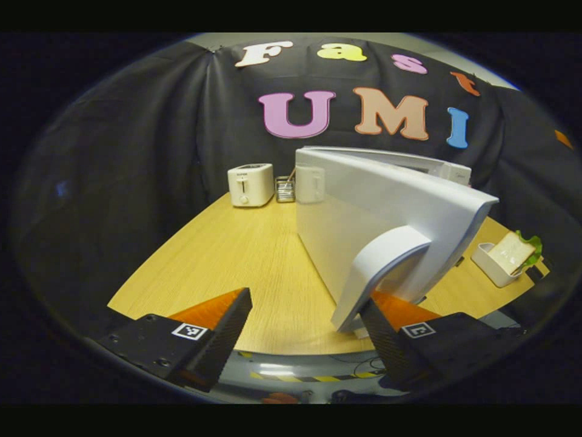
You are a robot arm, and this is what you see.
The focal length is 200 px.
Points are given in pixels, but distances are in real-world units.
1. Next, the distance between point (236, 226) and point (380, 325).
approximately 19.7 inches
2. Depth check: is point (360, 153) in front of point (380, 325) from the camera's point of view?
nope
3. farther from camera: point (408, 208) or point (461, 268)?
point (461, 268)
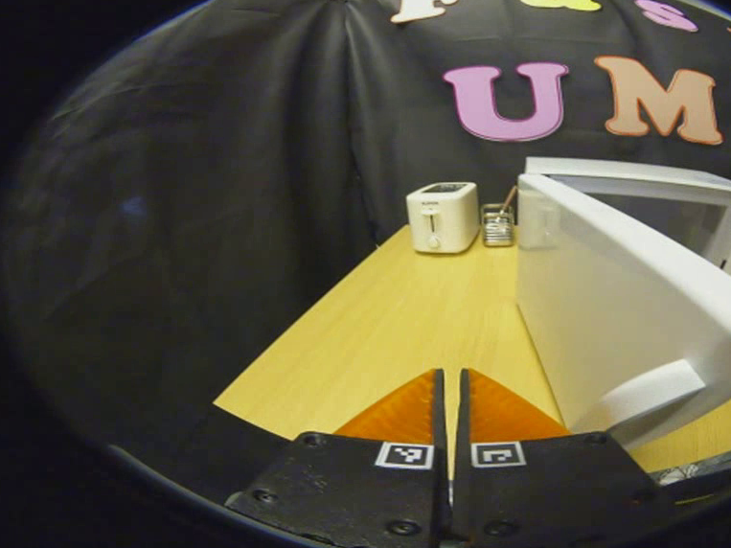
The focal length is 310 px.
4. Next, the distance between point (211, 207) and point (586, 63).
approximately 39.0 inches
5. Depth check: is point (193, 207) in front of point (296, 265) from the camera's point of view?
yep
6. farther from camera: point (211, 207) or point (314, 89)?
point (314, 89)
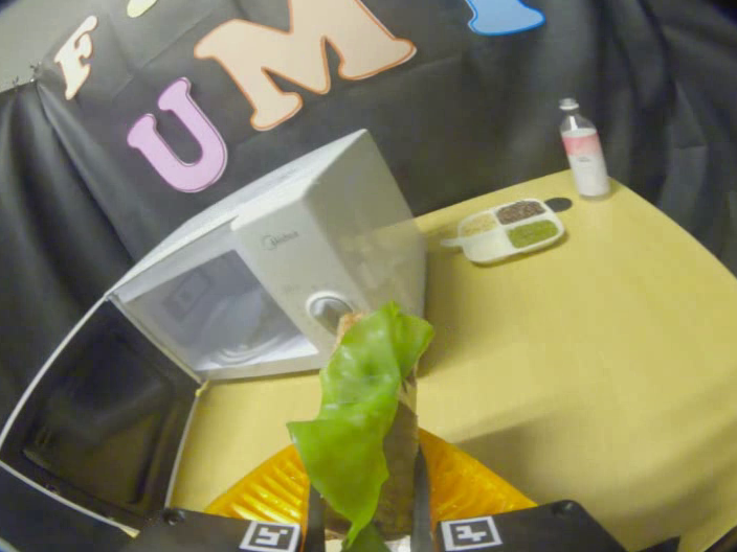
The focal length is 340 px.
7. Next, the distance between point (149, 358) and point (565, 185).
approximately 30.8 inches
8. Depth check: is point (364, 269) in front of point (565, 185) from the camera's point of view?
yep
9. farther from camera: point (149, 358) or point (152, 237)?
point (152, 237)
